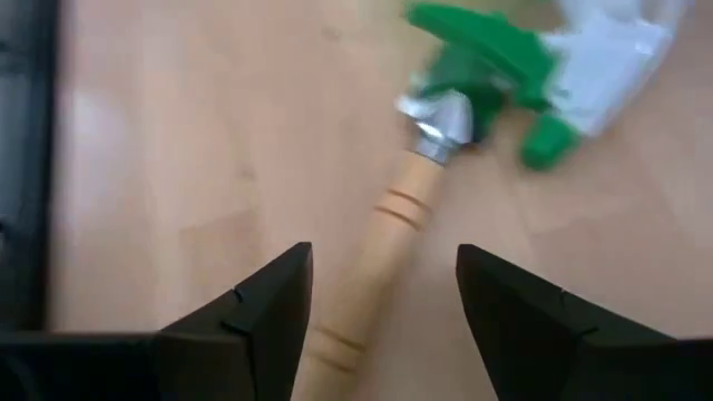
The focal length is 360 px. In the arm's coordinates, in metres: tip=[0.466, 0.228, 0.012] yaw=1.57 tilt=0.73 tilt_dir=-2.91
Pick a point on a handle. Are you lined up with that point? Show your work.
Handle: at (384, 238)
Going straight down, the gripper lands at: (395, 270)
Error right in the image ≈ -0.003 m
Error up in the image ≈ 0.011 m
Image right, in the arm's axes = (cos(yaw), sin(yaw)) = (cos(1.57), sin(1.57)) = (0.001, 1.000)
Image up, in the arm's axes = (-sin(yaw), cos(yaw)) = (-1.000, 0.001)
Move = error right × image right + error up × image up = -0.003 × (0.001, 1.000) + 0.011 × (-1.000, 0.001) = (-0.011, -0.003) m
New position = tip + move = (0.466, 0.228) + (-0.011, -0.003) = (0.455, 0.225) m
Length of the move = √((-0.011)² + (-0.003)²) = 0.011 m
Lined up (within 0.02 m)? 0.011 < 0.02, so yes
